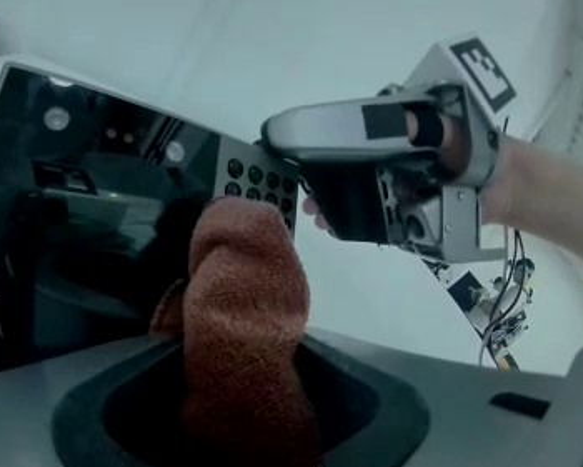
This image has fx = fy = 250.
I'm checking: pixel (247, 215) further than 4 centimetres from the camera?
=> Yes.
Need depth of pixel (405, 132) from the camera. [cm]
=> Around 13.2 centimetres.
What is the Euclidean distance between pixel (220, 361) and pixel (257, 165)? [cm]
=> Around 9.4 centimetres.
